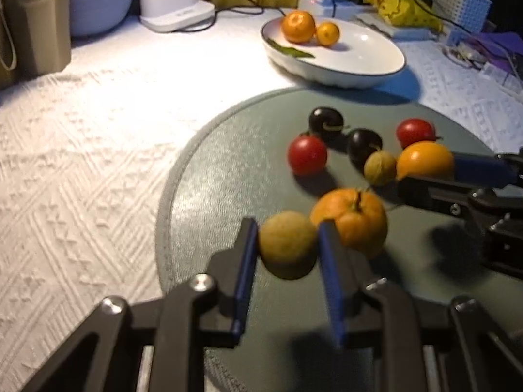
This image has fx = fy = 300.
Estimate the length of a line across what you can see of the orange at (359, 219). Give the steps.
Real size: about 4.1 cm
Edges: (320, 198), (387, 235)
Apparent size = sqrt((387 - 320)^2 + (235 - 198)^2) = 77 px
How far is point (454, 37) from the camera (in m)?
0.48
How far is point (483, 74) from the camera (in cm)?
40.8
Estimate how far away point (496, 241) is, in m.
0.08
